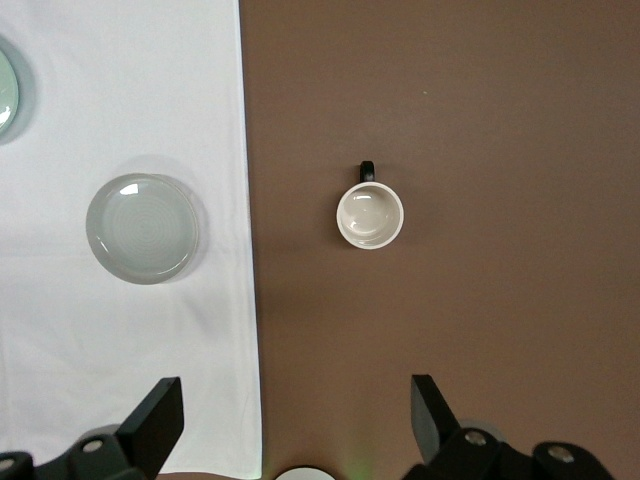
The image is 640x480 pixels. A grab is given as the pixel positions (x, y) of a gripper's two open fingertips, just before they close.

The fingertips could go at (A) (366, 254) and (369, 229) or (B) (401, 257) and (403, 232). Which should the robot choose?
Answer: A

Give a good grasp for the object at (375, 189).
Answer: [[375, 207], [410, 214]]

